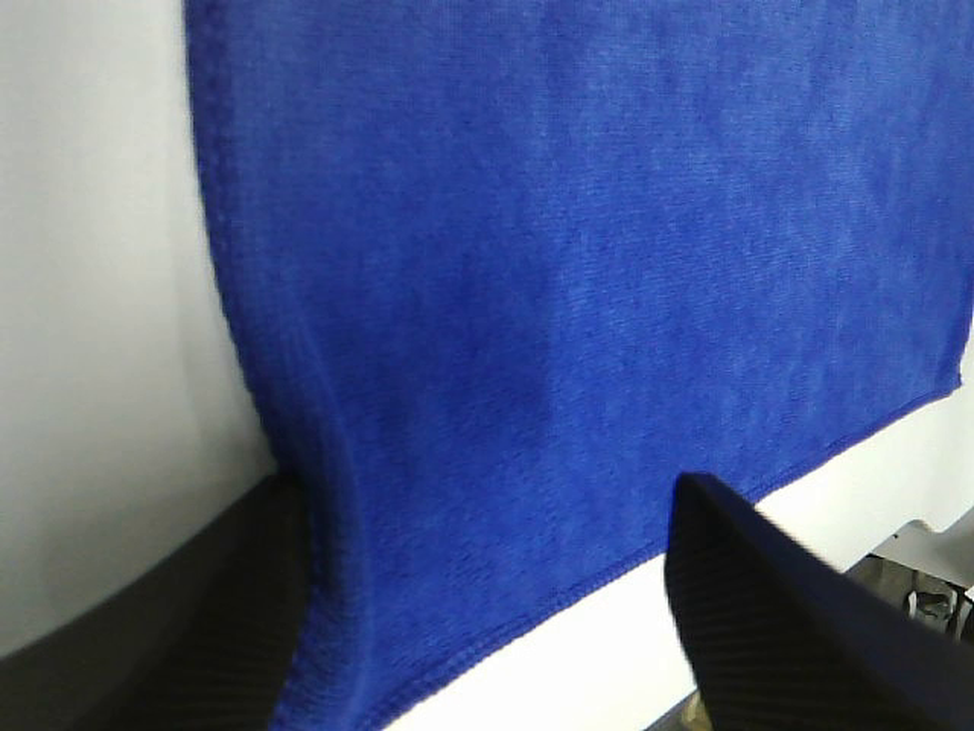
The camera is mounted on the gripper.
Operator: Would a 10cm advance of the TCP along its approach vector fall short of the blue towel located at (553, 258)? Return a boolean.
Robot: False
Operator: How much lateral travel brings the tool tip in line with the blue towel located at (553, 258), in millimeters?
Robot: Right by 15mm.
